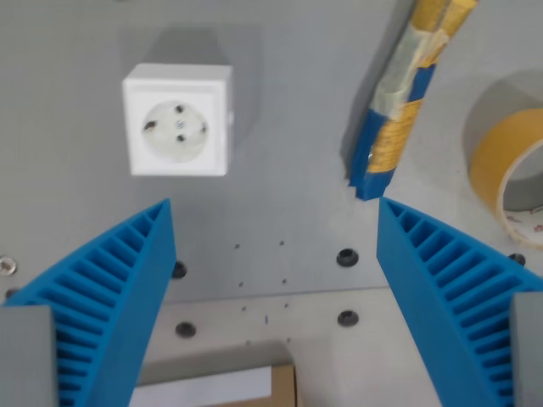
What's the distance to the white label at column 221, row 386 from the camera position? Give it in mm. 452
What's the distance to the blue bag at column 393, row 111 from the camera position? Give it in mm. 328
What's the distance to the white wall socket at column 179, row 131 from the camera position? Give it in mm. 336
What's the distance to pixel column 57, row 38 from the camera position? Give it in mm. 343
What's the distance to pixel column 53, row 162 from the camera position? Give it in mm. 380
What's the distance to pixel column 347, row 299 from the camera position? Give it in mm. 434
